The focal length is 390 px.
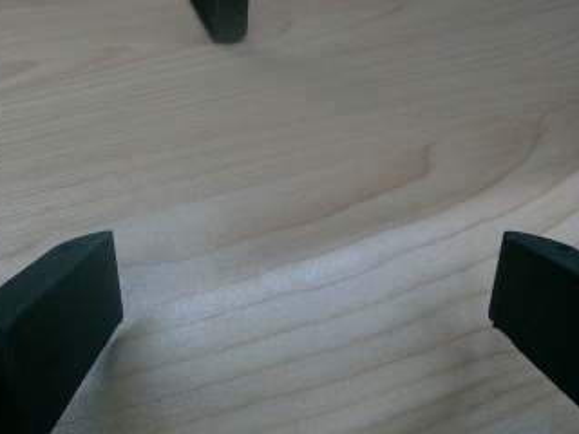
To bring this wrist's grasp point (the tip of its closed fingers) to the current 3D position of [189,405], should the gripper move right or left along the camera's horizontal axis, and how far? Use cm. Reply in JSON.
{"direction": "left", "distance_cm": 2.5}

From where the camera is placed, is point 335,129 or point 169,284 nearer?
point 169,284

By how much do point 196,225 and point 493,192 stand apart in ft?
0.301

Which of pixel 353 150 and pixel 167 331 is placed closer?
pixel 167 331

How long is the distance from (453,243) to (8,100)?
6.10 inches

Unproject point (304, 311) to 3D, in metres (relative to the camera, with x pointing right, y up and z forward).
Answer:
(0.004, -0.023, 0.097)

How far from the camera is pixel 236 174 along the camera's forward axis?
0.121 metres

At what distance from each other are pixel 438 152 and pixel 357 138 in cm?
2.8

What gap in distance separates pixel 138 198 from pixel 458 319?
93 mm

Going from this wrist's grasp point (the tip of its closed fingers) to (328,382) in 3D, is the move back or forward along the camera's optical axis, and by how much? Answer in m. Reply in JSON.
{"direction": "back", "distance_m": 0.026}

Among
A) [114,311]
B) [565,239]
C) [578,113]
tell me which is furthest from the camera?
[578,113]

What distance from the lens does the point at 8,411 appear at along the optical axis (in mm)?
52

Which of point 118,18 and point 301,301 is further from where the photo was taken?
point 118,18

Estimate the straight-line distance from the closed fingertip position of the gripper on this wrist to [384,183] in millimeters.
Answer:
33

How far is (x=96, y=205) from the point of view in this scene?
11.0cm

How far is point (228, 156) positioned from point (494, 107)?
0.103m

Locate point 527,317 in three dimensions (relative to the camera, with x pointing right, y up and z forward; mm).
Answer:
(45, -19, 76)

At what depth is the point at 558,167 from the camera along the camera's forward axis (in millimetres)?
135

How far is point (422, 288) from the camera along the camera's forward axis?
0.339 feet

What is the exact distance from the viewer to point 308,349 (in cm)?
9.1

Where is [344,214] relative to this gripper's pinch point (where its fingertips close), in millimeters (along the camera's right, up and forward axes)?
(12, 8, 2)

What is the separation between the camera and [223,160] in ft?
0.408

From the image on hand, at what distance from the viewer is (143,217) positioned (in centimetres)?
10.9

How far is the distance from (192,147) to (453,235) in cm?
8.4

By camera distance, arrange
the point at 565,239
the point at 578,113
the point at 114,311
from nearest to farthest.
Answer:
the point at 114,311
the point at 565,239
the point at 578,113

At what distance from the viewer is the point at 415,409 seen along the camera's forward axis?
86 mm

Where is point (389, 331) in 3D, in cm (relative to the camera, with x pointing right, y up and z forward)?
(2.4, -2.8, 9.6)
